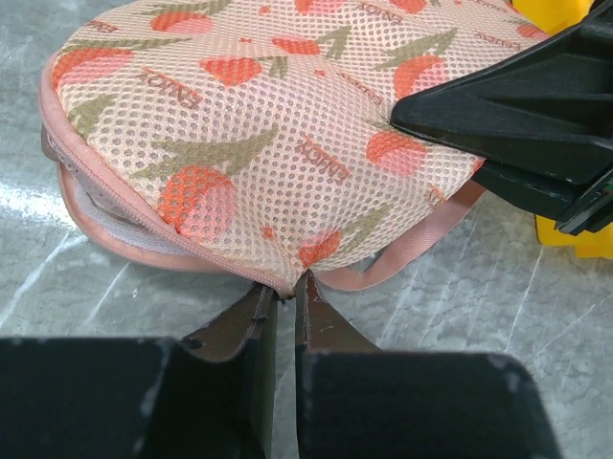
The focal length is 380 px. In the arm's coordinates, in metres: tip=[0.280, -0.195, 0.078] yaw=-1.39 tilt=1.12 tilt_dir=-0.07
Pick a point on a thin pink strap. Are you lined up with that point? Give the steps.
Thin pink strap: at (420, 238)
Going straight down, the gripper lands at: (240, 282)
Error right in the image ≈ 0.094 m
Error up in the image ≈ 0.025 m
Image right, in the arm's axes = (cos(yaw), sin(yaw)) = (cos(-1.39), sin(-1.39)) = (0.180, -0.984)
Image up, in the arm's axes = (-sin(yaw), cos(yaw)) = (0.984, 0.180)
Move = error right × image right + error up × image up = 0.094 × (0.180, -0.984) + 0.025 × (0.984, 0.180) = (0.042, -0.088) m
New position = tip + move = (0.280, -0.195) + (0.042, -0.088) = (0.322, -0.283) m
Distance to move = √(0.042² + (-0.088)²) = 0.098 m
Lined up (within 0.02 m)? 0.098 ≥ 0.02, so no
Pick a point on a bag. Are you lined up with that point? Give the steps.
Bag: at (220, 138)
Going straight down, the gripper lands at: (240, 282)
Error right in the image ≈ -0.033 m
Error up in the image ≈ 0.045 m
Image right, in the arm's axes = (cos(yaw), sin(yaw)) = (cos(-1.39), sin(-1.39)) = (0.180, -0.984)
Image up, in the arm's axes = (-sin(yaw), cos(yaw)) = (0.984, 0.180)
Move = error right × image right + error up × image up = -0.033 × (0.180, -0.984) + 0.045 × (0.984, 0.180) = (0.038, 0.041) m
New position = tip + move = (0.280, -0.195) + (0.038, 0.041) = (0.318, -0.154) m
Distance to move = √(0.038² + 0.041²) = 0.056 m
Lined up (within 0.02 m)? 0.056 ≥ 0.02, so no
